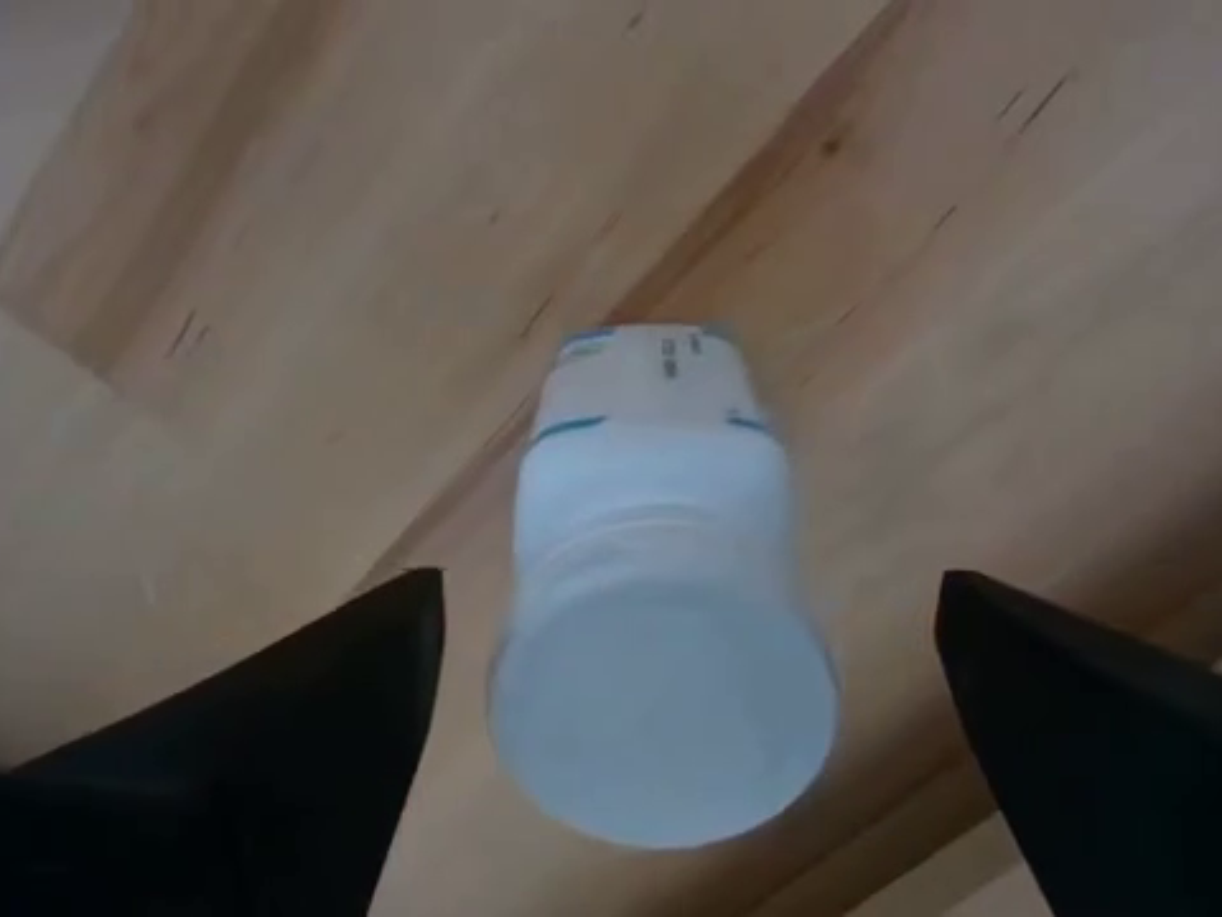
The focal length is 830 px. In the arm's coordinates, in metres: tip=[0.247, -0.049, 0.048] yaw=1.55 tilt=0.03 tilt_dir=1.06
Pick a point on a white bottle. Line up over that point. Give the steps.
White bottle: at (660, 648)
Going straight down, the gripper lands at: (703, 610)
Error right in the picture ≈ -0.007 m
Error up in the picture ≈ 0.008 m (as if seen from straight overhead; perspective puts the point's pixel below the landing spot)
Picture right, in the arm's axes = (cos(yaw), sin(yaw)) = (cos(1.55), sin(1.55)) = (0.021, 1.000)
Picture up, in the arm's axes = (-sin(yaw), cos(yaw)) = (-1.000, 0.021)
Move = error right * picture right + error up * picture up = -0.007 * (0.021, 1.000) + 0.008 * (-1.000, 0.021) = (-0.008, -0.007) m
Goal = tip + move = (0.247, -0.049) + (-0.008, -0.007) = (0.239, -0.056) m
Distance to move = sqrt((-0.008)^2 + (-0.007)^2) = 0.011 m
Lined up already (within 0.02 m)? 0.011 < 0.02, so yes
